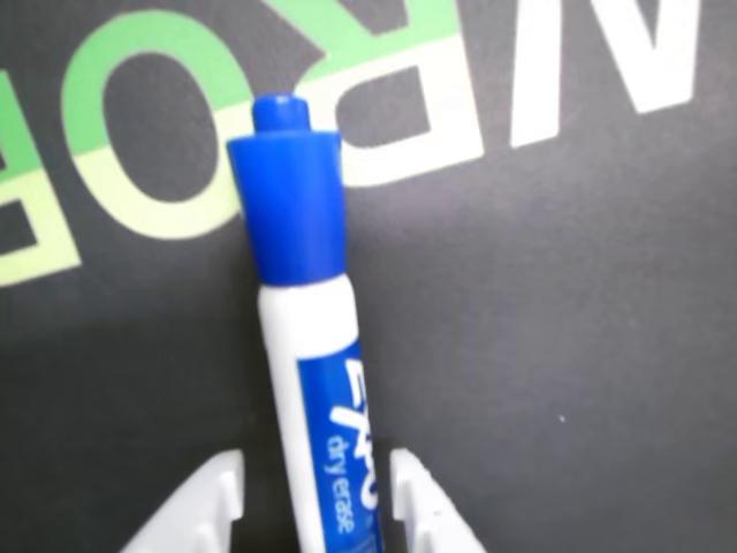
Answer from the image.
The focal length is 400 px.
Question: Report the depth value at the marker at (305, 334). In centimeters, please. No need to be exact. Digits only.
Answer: 6

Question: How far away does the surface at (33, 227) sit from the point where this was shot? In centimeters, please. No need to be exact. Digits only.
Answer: 8

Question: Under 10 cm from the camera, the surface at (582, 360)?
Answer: Yes.

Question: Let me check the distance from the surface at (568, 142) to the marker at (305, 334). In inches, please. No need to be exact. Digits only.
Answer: 2

